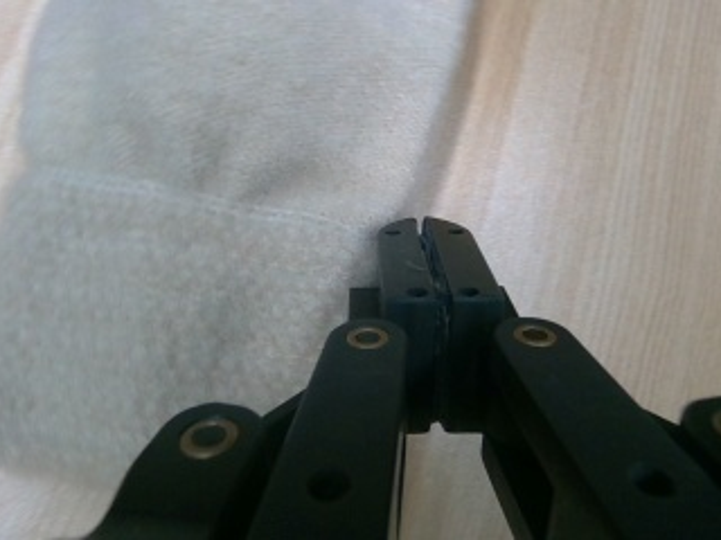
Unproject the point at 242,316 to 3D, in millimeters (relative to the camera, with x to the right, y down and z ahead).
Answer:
(-20, 8, 87)

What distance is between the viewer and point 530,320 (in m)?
0.077

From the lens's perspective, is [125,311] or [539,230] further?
[539,230]

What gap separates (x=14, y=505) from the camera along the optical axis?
0.099 m

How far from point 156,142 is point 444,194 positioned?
67 millimetres

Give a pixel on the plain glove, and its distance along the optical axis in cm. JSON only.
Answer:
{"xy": [203, 226], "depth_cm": 8.7}

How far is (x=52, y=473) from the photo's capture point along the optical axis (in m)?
0.100

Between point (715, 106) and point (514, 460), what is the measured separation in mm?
123

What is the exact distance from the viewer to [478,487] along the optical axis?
0.109 m

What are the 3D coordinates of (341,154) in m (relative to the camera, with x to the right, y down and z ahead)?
(-0.004, -0.028, 0.116)

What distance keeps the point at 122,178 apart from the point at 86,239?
0.016 metres

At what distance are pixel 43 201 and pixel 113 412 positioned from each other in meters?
0.051

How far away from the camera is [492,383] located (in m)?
0.078

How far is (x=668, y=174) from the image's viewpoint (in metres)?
0.126

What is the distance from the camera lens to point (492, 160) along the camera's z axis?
0.396 ft

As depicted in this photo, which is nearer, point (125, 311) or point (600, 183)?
point (125, 311)

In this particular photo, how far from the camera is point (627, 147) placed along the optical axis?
0.413 ft
